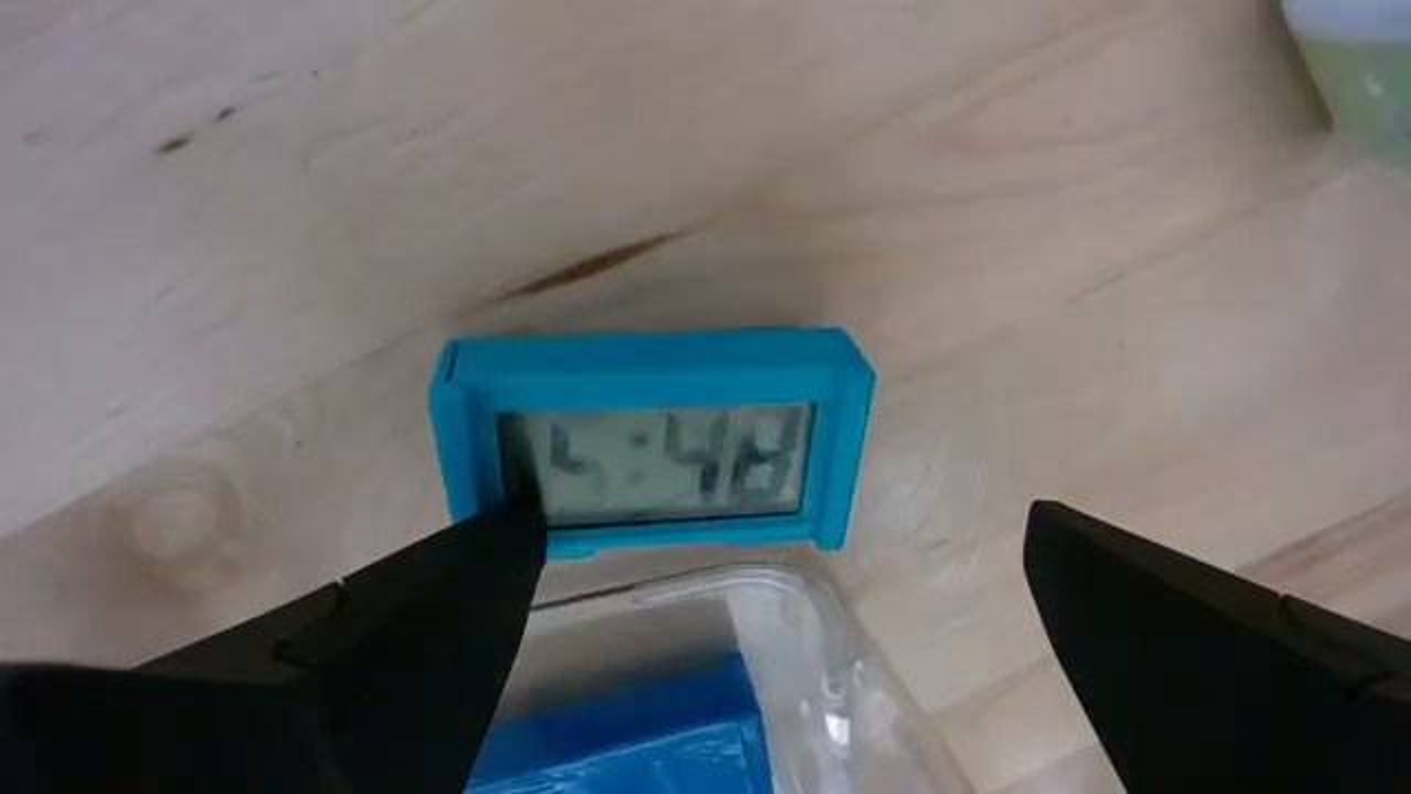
The true width of the small pale-blue digital clock at (677, 437) is 3.4 centimetres.
The camera sees the small pale-blue digital clock at (677, 437) at a depth of 10.7 centimetres.
